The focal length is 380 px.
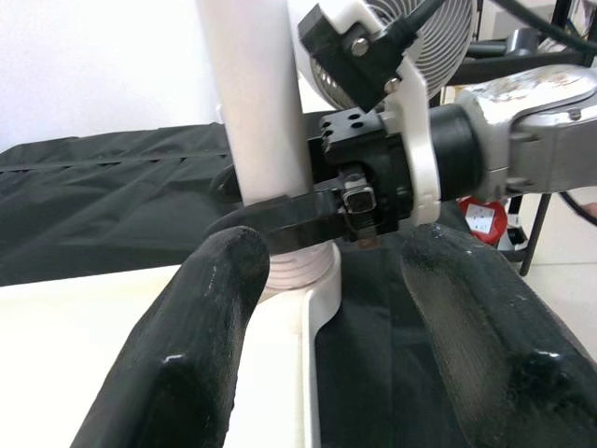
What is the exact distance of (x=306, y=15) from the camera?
5.66 inches

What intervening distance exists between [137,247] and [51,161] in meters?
0.274

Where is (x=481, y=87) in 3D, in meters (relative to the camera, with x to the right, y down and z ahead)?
(0.088, -0.066, 0.182)

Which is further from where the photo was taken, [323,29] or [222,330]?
[323,29]

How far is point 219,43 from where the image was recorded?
15.6cm

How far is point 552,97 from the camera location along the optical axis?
163 millimetres

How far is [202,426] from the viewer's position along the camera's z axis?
60mm

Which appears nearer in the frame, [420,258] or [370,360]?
[420,258]

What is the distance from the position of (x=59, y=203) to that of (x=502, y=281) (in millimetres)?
428

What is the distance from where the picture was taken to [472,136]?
17.5cm

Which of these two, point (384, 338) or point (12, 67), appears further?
point (12, 67)

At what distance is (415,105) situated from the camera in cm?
15.6

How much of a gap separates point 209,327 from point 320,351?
5.81 inches

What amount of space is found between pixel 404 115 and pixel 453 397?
0.117m

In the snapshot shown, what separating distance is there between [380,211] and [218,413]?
0.421 ft

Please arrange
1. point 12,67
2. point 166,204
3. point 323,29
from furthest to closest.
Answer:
point 12,67 > point 166,204 > point 323,29

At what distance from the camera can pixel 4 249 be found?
0.322 metres

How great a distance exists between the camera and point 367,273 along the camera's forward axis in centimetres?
24.4

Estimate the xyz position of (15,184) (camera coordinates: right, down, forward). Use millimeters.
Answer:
(-330, -45, 432)

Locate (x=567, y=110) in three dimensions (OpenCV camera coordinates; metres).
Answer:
(0.115, -0.048, 0.161)

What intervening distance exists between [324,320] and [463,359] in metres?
0.148

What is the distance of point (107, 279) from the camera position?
0.229 meters

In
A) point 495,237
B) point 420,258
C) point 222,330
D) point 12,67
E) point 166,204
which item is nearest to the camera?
point 222,330
